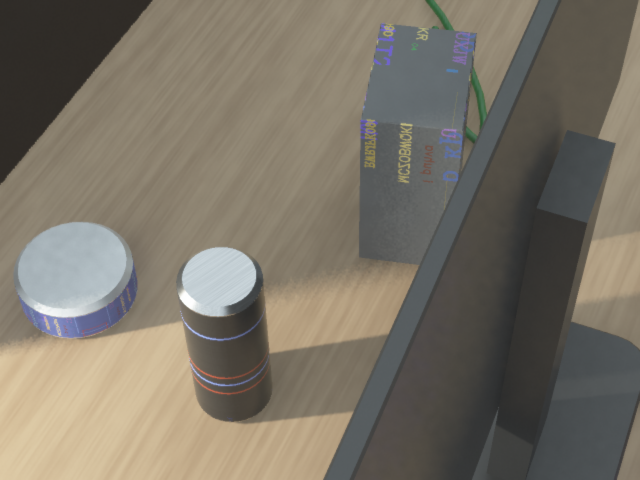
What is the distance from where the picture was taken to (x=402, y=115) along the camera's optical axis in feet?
2.683

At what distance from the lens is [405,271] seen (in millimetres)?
925

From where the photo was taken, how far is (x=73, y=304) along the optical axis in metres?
0.869

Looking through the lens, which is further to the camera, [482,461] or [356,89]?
[356,89]

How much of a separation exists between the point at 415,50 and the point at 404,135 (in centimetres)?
7.1

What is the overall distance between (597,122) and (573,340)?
15.3 cm

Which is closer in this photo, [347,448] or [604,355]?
[347,448]

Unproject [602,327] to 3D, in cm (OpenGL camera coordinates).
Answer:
(20.2, -6.2, -89.2)

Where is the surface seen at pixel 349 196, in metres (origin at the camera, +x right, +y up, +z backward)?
(0.023, 0.034, -0.971)

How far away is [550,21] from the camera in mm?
459

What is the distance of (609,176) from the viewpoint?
38.55 inches

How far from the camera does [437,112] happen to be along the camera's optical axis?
2.687 ft

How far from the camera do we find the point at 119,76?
3.467 feet

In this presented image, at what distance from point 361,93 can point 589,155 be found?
1.442ft

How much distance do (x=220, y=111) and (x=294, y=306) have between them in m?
0.207

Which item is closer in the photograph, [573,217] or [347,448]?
[347,448]

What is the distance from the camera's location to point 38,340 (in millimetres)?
893

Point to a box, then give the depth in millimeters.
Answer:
(412, 137), 821 millimeters
